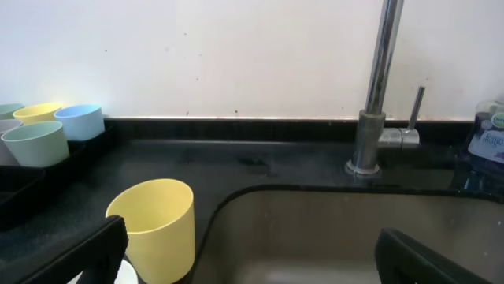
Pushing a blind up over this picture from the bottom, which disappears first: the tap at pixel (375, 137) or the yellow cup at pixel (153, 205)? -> the yellow cup
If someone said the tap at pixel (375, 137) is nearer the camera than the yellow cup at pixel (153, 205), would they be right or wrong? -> wrong
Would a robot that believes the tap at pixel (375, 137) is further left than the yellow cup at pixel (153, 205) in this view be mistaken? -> yes
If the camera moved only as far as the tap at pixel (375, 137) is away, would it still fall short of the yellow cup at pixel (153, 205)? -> no
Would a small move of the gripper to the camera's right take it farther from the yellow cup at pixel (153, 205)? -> yes
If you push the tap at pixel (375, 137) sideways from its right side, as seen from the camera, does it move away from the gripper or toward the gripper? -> toward the gripper
